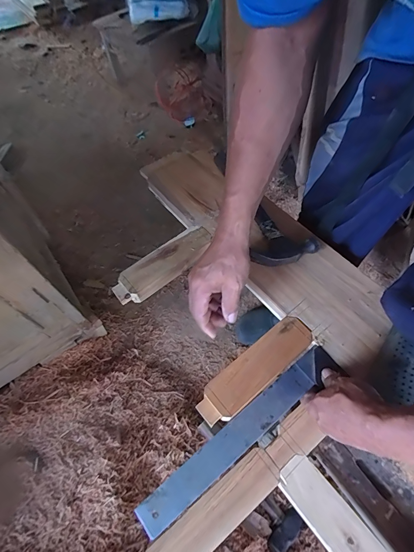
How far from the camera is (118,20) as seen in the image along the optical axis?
5.617 feet

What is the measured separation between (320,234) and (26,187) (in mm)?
1544

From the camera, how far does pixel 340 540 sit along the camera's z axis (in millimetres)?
371

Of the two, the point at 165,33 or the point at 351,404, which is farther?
the point at 165,33

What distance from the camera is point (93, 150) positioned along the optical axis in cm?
172.8

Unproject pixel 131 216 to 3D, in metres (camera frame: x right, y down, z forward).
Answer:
(-0.330, -0.261, 1.353)

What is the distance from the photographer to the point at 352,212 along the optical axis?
0.476 meters

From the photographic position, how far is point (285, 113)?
35.2 cm

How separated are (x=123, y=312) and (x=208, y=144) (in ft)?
3.488

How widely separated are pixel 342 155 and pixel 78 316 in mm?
694

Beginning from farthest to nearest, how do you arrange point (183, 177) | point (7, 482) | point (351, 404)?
point (7, 482) > point (183, 177) > point (351, 404)

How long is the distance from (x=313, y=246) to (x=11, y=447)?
847 millimetres

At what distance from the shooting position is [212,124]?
170.6 centimetres

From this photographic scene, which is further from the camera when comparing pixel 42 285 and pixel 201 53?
pixel 201 53

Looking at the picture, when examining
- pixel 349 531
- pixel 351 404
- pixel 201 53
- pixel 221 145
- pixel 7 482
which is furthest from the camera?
pixel 201 53

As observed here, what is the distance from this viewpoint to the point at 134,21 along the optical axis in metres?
1.561

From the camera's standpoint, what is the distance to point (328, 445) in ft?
1.475

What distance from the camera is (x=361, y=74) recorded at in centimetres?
41.2

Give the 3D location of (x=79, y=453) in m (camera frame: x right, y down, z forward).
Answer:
(-0.303, 0.423, 0.732)

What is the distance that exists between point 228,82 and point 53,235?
0.955m

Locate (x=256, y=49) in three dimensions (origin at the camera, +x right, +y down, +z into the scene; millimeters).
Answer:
(53, -240, 326)

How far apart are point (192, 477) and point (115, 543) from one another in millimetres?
417

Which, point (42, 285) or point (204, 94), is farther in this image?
point (204, 94)
